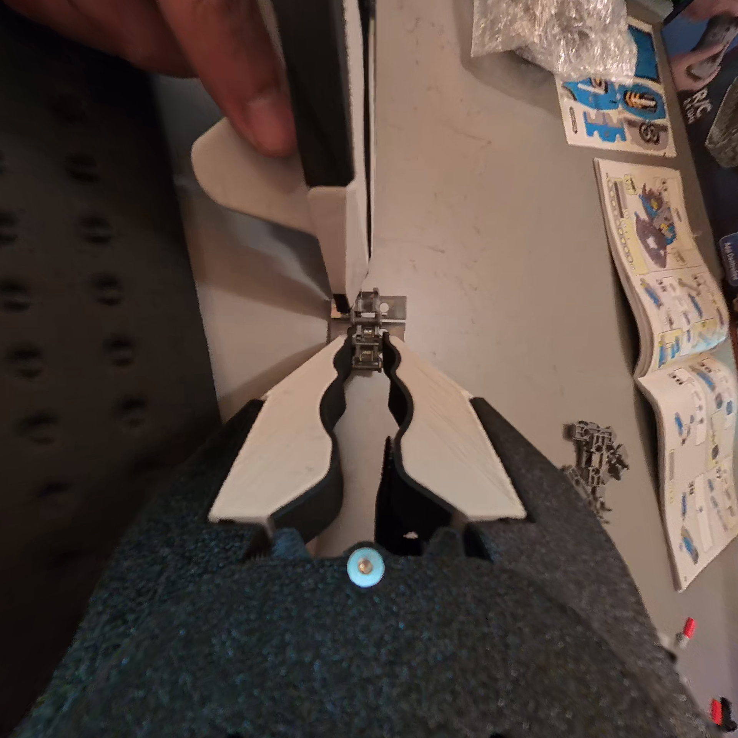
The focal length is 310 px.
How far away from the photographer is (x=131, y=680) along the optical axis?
40mm

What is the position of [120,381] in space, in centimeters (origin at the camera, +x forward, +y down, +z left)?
(10.7, 0.4, 8.6)

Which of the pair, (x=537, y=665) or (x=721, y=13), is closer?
(x=537, y=665)

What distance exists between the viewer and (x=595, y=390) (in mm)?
239

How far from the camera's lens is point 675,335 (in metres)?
0.26

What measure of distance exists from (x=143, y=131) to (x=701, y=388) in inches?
16.69

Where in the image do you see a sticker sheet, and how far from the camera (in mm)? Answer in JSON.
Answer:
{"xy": [615, 111], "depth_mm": 274}

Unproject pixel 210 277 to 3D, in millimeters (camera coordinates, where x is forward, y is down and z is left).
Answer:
(139, -41, 71)

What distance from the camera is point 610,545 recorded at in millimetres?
58

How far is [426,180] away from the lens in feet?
0.62

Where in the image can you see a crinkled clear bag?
(559, 35)

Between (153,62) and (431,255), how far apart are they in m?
0.14

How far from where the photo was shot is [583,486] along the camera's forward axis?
0.21 meters

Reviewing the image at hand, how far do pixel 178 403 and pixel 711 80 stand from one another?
52.5cm

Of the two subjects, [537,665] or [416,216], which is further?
[416,216]

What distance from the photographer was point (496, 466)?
7.3cm

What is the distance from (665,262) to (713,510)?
0.773ft

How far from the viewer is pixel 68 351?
102 mm

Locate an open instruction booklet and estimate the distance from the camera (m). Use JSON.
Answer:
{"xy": [675, 359], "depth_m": 0.265}

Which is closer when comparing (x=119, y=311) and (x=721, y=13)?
(x=119, y=311)

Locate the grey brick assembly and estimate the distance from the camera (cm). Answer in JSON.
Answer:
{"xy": [367, 331], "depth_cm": 15.1}
